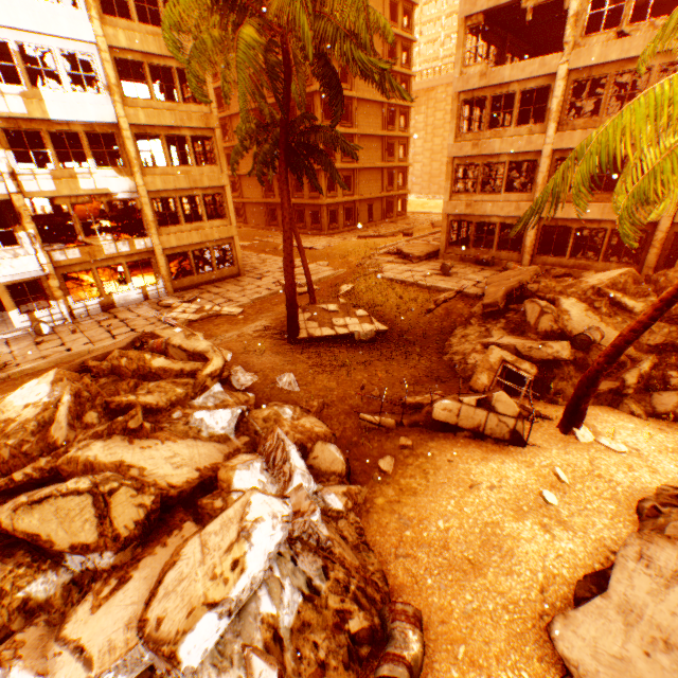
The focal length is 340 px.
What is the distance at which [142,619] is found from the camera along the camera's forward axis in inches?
143

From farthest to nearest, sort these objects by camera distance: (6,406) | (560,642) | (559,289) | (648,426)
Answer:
(559,289) > (648,426) > (6,406) > (560,642)

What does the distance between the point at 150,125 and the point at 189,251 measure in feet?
21.2

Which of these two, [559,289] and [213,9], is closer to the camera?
[213,9]

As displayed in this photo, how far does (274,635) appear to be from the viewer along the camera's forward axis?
3.76 meters

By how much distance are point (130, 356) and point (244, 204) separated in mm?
39991

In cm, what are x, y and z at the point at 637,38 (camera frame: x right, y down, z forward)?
(1142, -1150, 1298)

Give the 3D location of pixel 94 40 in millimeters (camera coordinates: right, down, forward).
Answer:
(-10726, -13099, 14891)

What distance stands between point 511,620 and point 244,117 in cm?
1173

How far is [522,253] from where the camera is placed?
18234 millimetres

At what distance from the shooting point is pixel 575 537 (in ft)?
17.0

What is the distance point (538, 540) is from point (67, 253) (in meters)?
20.7

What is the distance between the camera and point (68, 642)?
3.64 meters

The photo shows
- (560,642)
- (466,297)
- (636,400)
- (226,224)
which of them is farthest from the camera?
(226,224)

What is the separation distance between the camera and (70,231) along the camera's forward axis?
79.3ft

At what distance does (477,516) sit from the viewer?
223 inches

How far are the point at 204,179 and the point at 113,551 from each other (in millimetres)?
20133

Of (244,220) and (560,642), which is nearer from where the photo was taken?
(560,642)

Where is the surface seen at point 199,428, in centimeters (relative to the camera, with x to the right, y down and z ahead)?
(-298, 192, 725)

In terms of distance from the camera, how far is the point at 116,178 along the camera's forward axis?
16.8 metres

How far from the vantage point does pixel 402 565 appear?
5.29 meters

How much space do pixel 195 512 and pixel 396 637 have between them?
3351 millimetres

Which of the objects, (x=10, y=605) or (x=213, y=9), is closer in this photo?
(x=10, y=605)
